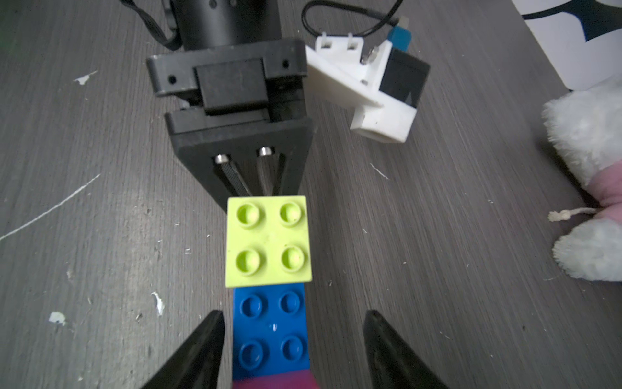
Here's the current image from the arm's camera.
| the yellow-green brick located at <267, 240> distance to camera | 3.4 inches |
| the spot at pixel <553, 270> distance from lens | 8.4 inches |
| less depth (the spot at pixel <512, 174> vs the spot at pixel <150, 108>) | the spot at pixel <150, 108> |
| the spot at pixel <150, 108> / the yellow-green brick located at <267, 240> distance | 7.8 inches |
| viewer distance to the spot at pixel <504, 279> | 8.0 inches |
